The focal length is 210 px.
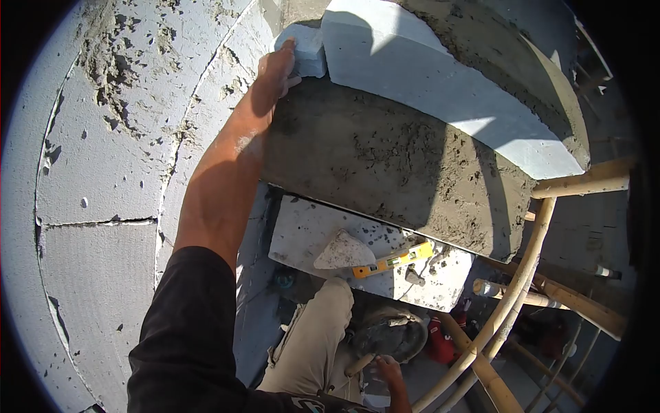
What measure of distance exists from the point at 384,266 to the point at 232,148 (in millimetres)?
474

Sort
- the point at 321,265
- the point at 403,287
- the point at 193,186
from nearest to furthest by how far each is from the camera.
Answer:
1. the point at 193,186
2. the point at 321,265
3. the point at 403,287

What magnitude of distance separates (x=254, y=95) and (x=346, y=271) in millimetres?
491

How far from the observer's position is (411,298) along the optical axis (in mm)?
552

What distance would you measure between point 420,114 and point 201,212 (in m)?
0.45

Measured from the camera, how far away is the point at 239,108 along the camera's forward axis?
0.794 ft

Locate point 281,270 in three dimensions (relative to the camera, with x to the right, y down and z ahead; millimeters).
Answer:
(-168, 231, 870)

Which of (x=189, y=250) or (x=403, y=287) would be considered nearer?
(x=189, y=250)

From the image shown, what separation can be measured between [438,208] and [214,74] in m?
0.48

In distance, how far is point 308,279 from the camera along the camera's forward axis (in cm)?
85.0

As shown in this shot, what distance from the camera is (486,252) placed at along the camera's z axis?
39.3 cm

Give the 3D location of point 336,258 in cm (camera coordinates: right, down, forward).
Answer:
(3.6, 9.7, 48.1)

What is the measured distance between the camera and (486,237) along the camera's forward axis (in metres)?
0.38

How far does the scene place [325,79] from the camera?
0.41 metres

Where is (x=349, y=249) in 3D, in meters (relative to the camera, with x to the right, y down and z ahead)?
(0.065, 0.076, 0.477)

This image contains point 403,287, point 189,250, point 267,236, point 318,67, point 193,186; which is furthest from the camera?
point 267,236

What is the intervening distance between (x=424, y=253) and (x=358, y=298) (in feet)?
1.36

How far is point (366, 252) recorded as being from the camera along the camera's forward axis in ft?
1.56

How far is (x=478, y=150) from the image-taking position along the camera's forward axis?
0.37 meters

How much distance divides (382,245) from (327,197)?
0.24 meters

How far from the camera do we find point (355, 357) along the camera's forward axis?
26.32 inches

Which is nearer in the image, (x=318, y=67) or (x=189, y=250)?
(x=189, y=250)

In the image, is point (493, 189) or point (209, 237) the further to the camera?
point (493, 189)
